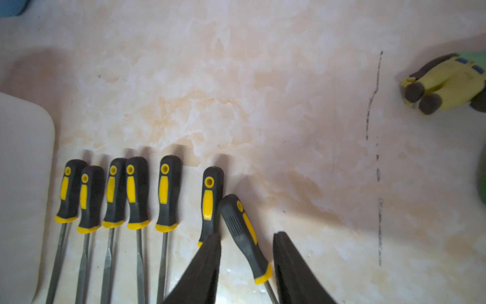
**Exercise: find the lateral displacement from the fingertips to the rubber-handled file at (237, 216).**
Left: 0.6 cm.

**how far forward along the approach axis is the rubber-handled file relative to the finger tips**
3.1 cm.

